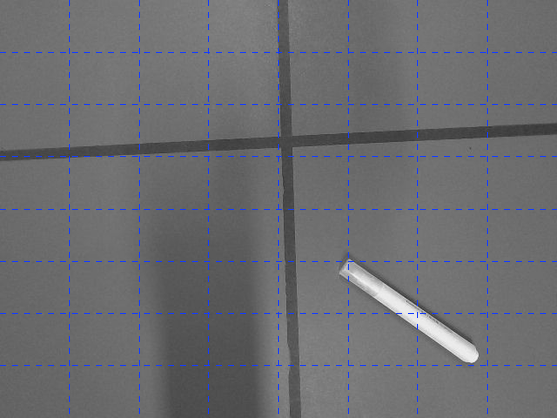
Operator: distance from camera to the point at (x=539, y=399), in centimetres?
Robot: 34.3
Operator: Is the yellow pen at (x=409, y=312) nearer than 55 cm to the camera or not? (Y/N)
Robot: Y
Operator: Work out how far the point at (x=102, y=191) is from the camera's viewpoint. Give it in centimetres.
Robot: 37.1
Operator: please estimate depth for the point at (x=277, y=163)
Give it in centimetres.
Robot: 36.1
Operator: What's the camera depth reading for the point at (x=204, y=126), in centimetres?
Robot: 36.6
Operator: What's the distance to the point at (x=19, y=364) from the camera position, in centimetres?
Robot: 37.2
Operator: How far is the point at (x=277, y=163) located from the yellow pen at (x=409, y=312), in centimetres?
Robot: 17.2
